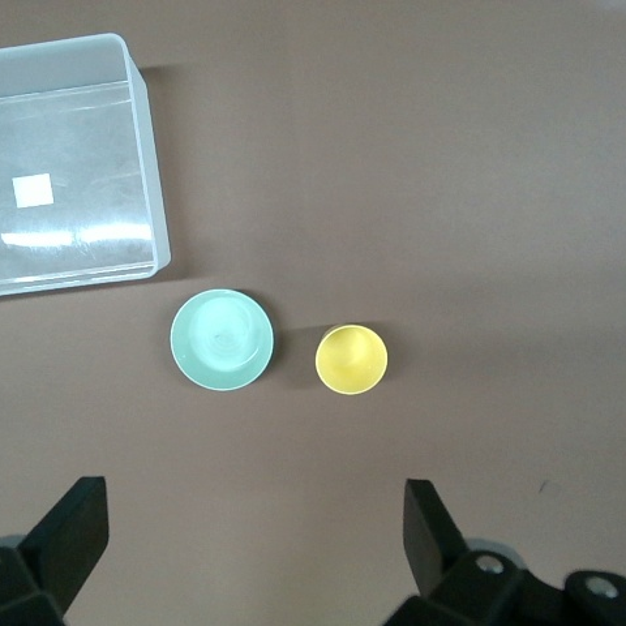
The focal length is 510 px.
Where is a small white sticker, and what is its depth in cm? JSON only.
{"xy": [31, 189], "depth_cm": 60.9}
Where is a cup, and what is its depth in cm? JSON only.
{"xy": [351, 355], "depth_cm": 61.4}
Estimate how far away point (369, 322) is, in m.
0.625
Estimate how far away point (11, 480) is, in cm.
65.8
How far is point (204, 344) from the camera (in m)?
0.631
